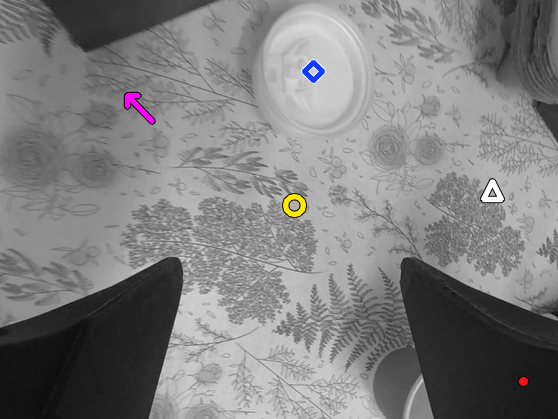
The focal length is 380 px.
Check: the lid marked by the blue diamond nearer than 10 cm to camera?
no
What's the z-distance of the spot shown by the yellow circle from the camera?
around 31.8 cm
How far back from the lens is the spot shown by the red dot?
around 6.7 cm
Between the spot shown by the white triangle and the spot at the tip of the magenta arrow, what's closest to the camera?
the spot at the tip of the magenta arrow
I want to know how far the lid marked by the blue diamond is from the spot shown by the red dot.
around 24.4 cm
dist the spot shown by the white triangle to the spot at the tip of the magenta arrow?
around 33.7 cm
